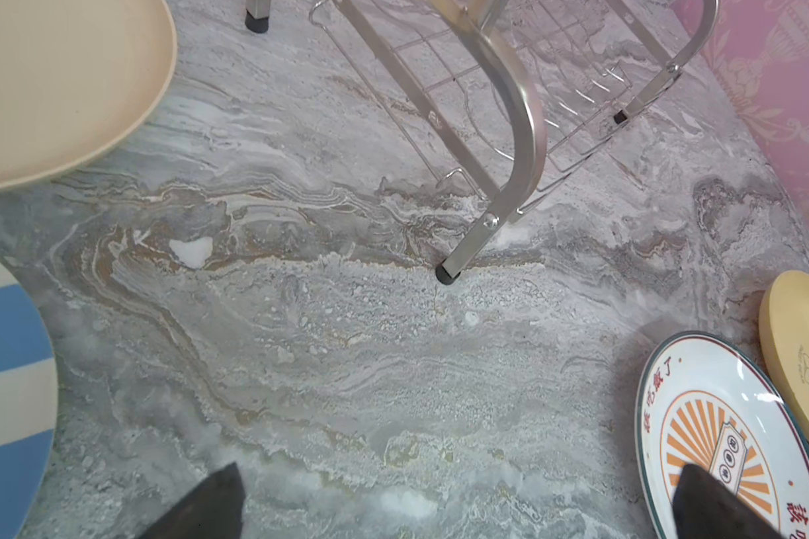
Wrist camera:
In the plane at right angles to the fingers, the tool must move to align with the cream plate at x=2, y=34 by 25.3 centimetres left and 7.0 centimetres up.
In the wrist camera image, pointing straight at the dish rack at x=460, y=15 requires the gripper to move up.
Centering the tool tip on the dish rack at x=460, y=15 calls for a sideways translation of 0.4 centimetres right.
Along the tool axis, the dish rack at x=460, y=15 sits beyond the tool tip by 16.3 centimetres.
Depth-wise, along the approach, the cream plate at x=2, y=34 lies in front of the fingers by 21.2 centimetres.
